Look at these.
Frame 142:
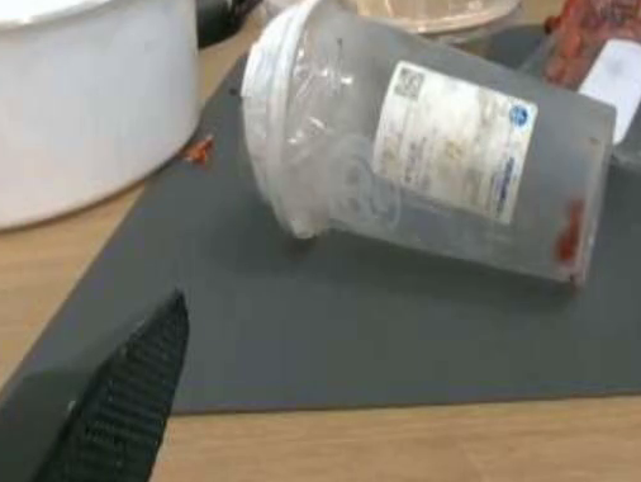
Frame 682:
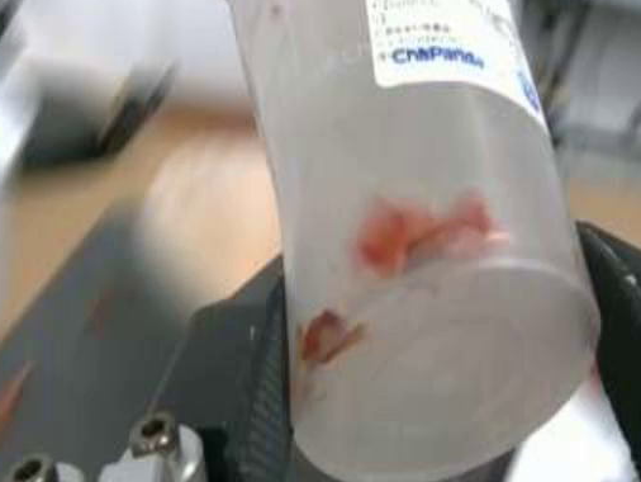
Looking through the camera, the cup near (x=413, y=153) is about 9.7 cm away.
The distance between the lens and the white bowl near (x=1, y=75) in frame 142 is 33.0 cm.
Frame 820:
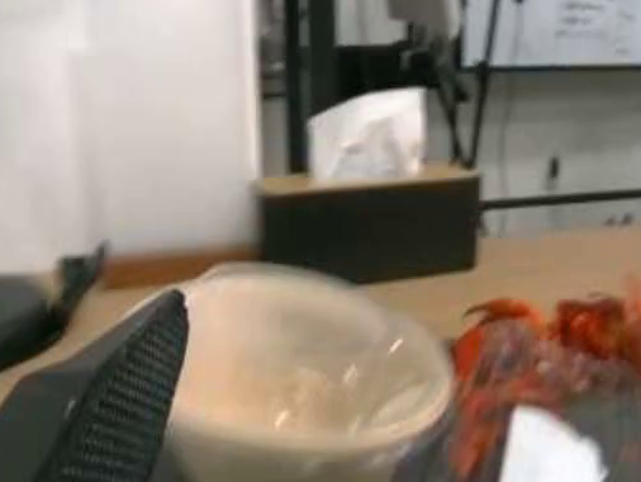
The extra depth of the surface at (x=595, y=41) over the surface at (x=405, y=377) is 232.7 cm.
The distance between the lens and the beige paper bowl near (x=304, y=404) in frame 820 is 37.8 cm.
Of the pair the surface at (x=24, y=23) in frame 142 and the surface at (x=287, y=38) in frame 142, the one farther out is the surface at (x=24, y=23) in frame 142.
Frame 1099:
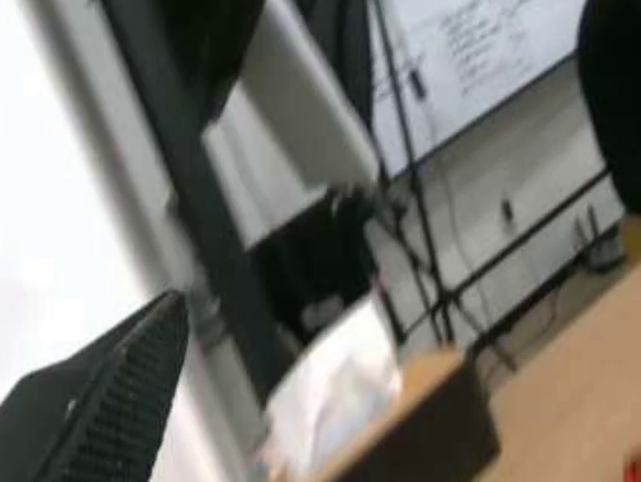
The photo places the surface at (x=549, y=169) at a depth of 303.5 cm.
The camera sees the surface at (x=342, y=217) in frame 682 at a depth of 10.0 cm.
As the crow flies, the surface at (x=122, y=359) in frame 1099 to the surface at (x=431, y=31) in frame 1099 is 267.2 cm.
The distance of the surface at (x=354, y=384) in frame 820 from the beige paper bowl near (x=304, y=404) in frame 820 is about 3.4 cm.
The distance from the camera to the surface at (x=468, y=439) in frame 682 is 11.1 cm.
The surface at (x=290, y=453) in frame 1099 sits 55.5 cm from the camera.
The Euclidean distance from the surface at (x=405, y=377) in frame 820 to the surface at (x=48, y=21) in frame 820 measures 49.7 cm.
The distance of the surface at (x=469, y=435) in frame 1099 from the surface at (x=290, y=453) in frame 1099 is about 15.7 cm.
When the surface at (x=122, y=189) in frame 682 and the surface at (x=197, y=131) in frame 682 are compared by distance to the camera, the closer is the surface at (x=122, y=189) in frame 682.
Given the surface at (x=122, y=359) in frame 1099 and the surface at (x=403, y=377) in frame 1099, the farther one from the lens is the surface at (x=403, y=377) in frame 1099.
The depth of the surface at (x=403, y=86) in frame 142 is 25.0 cm.
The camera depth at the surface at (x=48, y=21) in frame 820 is 64.9 cm.
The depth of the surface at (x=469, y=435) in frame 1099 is 53.6 cm.
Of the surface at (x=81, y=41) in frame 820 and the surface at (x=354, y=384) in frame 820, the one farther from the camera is the surface at (x=81, y=41) in frame 820.
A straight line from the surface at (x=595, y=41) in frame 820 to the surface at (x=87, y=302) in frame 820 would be 259.4 cm long.
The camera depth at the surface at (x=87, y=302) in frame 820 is 62.7 cm.
